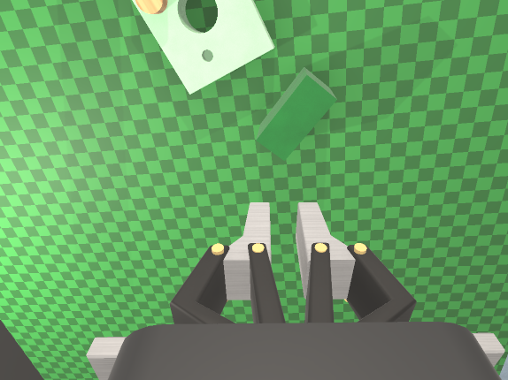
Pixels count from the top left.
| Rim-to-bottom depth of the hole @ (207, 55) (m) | 0.009 |
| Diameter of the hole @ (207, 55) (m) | 0.011 |
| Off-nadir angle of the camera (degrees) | 30 |
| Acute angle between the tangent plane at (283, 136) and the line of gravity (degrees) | 90 |
